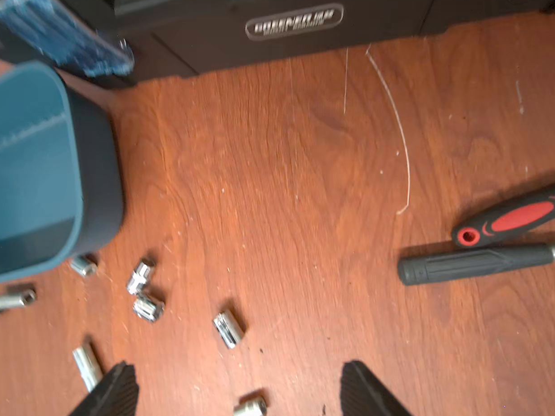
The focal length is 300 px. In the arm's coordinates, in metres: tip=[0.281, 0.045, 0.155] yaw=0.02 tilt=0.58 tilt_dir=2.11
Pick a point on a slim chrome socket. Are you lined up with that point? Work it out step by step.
Slim chrome socket: pixel (84, 356)
Spot straight below the gripper: (304, 288)
Offset right in the image ≈ -0.206 m
Offset up in the image ≈ -0.074 m
Image right, in the arm's axes = (cos(yaw), sin(yaw)) = (cos(0.02), sin(0.02)) = (1.000, 0.020)
Image up, in the arm's axes = (-sin(yaw), cos(yaw)) = (-0.020, 1.000)
Move = offset right × image right + offset up × image up = -0.206 × (1.000, 0.020) + (-0.074) × (-0.020, 1.000) = (-0.205, -0.078) m
Target = tip + move = (0.281, 0.045) + (-0.205, -0.078) = (0.076, -0.033) m
Length of the move = √((-0.205)² + (-0.078)²) = 0.219 m
Lined up (within 0.02 m)? 0.219 ≥ 0.02, so no
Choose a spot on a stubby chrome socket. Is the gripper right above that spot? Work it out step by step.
Stubby chrome socket: pixel (141, 274)
Spot straight below the gripper: (304, 288)
Offset right in the image ≈ -0.139 m
Offset up in the image ≈ 0.004 m
Image right, in the arm's axes = (cos(yaw), sin(yaw)) = (cos(0.02), sin(0.02)) = (1.000, 0.020)
Image up, in the arm's axes = (-sin(yaw), cos(yaw)) = (-0.020, 1.000)
Move = offset right × image right + offset up × image up = -0.139 × (1.000, 0.020) + 0.004 × (-0.020, 1.000) = (-0.139, 0.001) m
Target = tip + move = (0.281, 0.045) + (-0.139, 0.001) = (0.142, 0.046) m
Length of the move = √((-0.139)² + 0.001²) = 0.139 m
Lined up (within 0.02 m)? 0.139 ≥ 0.02, so no
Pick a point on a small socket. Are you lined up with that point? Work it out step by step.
Small socket: pixel (147, 306)
Spot straight below the gripper: (304, 288)
Offset right in the image ≈ -0.131 m
Offset up in the image ≈ -0.021 m
Image right, in the arm's axes = (cos(yaw), sin(yaw)) = (cos(0.02), sin(0.02)) = (1.000, 0.020)
Image up, in the arm's axes = (-sin(yaw), cos(yaw)) = (-0.020, 1.000)
Move = offset right × image right + offset up × image up = -0.131 × (1.000, 0.020) + (-0.021) × (-0.020, 1.000) = (-0.131, -0.024) m
Target = tip + move = (0.281, 0.045) + (-0.131, -0.024) = (0.150, 0.021) m
Length of the move = √((-0.131)² + (-0.024)²) = 0.133 m
Lined up (within 0.02 m)? 0.133 ≥ 0.02, so no
